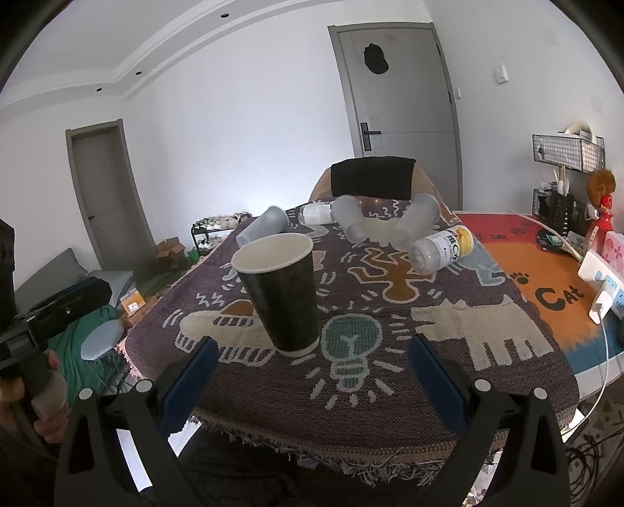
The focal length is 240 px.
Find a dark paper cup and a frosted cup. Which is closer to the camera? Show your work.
Dark paper cup: pixel (284, 312), depth ≈ 24.3 cm
Frosted cup: pixel (273, 220), depth ≈ 67.2 cm
Depths: 24.3 < 67.2
Closer: dark paper cup
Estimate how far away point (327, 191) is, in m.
0.877
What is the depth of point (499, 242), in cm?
44.1
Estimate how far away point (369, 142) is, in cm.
167.5
